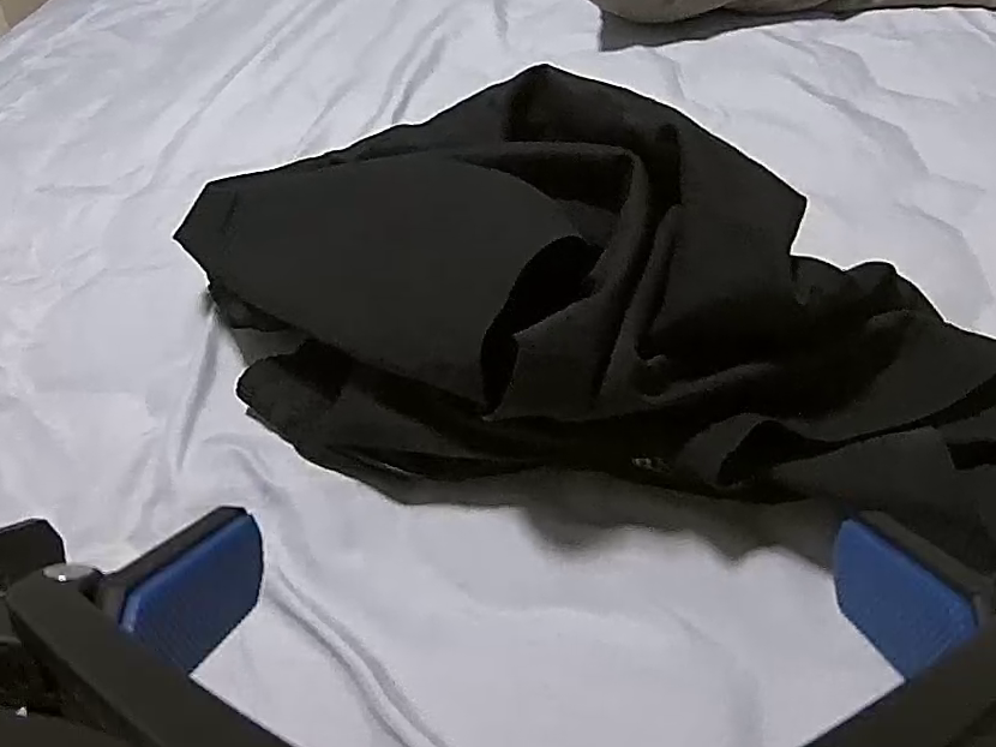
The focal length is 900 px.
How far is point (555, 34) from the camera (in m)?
0.688
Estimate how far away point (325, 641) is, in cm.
29.2
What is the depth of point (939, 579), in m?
0.098
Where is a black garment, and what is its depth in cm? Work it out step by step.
Location: (551, 272)
Endpoints: (645, 478), (697, 127)
Size in pixels = sqrt((697 - 645)^2 + (478 - 127)^2) = 355 px
Actual size ≈ 12.6 cm
Distance = focal length * actual size / size in pixels = 900 * 12.6 / 355 = 31.9 cm
